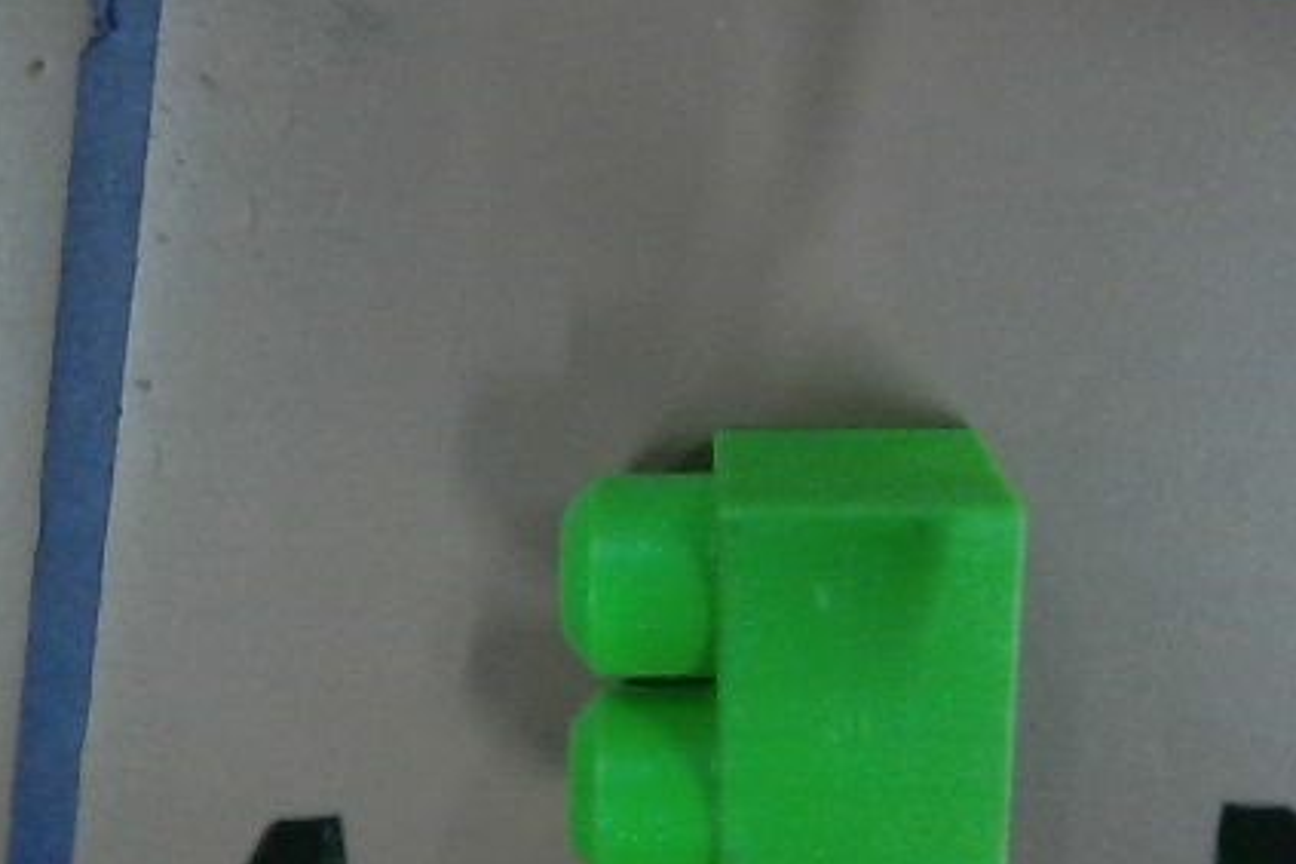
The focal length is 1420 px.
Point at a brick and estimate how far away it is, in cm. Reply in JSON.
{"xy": [862, 700], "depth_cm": 17.8}
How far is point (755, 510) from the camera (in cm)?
17.4
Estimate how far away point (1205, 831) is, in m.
0.220
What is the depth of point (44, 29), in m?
0.192
